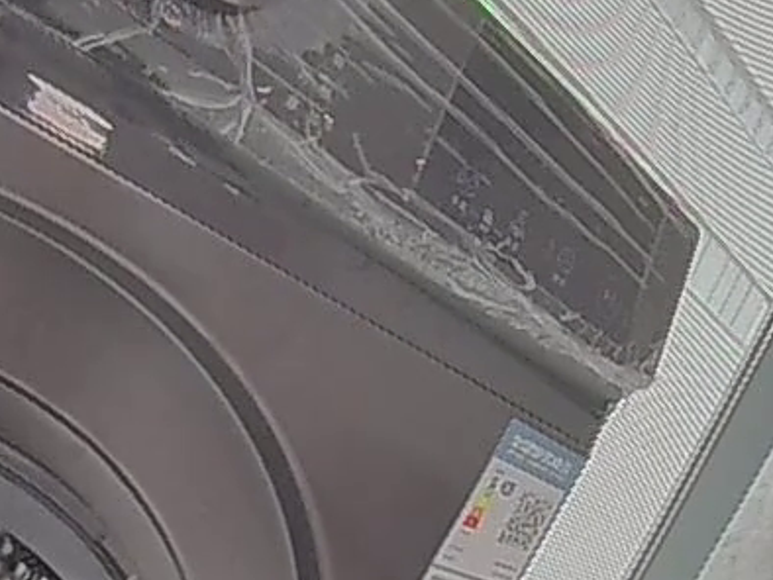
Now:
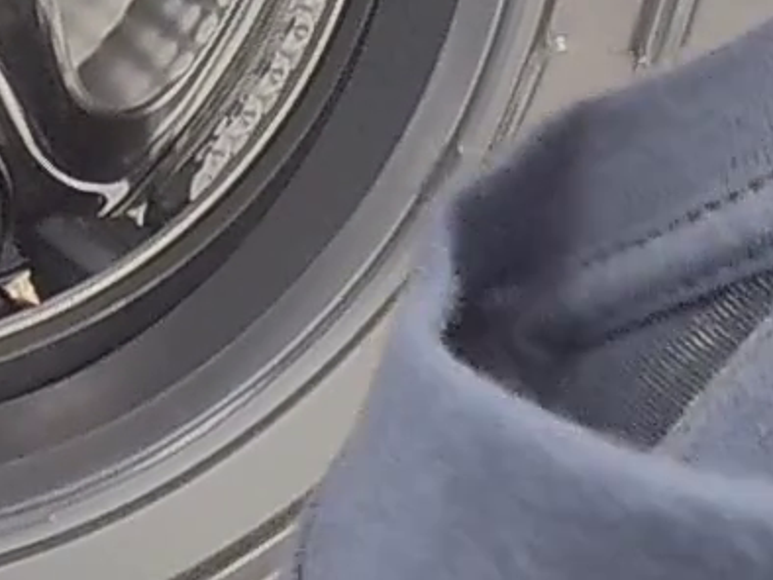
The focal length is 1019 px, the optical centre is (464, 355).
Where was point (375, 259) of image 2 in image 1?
out of view
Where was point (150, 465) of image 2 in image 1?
out of view
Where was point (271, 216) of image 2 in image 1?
out of view
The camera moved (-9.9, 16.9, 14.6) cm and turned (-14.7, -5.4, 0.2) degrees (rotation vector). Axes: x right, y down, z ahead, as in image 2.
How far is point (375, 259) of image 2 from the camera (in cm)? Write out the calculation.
In image 1: out of view, so can't triangulate
Depth by eye ≈ 29.9 cm
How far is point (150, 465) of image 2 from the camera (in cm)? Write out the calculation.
In image 1: out of view, so can't triangulate
Depth by eye ≈ 28.6 cm
